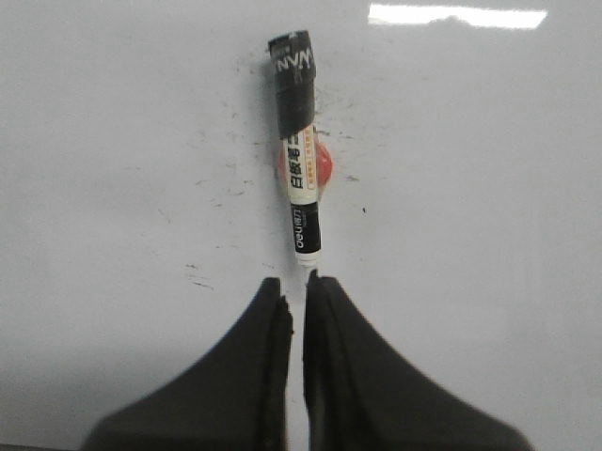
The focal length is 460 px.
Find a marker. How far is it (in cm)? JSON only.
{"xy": [292, 54], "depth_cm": 20.4}
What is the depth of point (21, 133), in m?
0.260
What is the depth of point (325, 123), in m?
0.248
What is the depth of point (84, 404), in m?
0.336
